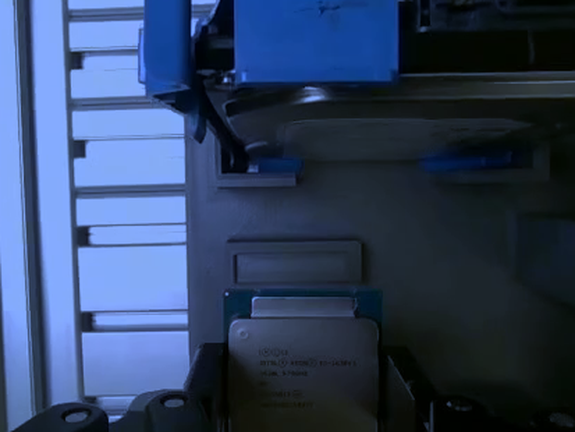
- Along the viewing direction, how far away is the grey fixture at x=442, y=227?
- approximately 24.2 cm
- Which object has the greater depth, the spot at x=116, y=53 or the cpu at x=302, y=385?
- the spot at x=116, y=53
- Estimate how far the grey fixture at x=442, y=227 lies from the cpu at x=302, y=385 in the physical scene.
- approximately 12.2 cm
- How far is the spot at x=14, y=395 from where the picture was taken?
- approximately 24.6 cm
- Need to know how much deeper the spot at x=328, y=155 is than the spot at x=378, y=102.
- approximately 11.1 cm
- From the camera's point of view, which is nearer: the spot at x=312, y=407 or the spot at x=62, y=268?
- the spot at x=312, y=407
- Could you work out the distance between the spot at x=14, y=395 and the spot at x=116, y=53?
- approximately 16.3 cm
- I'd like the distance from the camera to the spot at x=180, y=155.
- approximately 24.4 cm
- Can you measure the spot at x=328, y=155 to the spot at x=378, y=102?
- approximately 11.1 cm
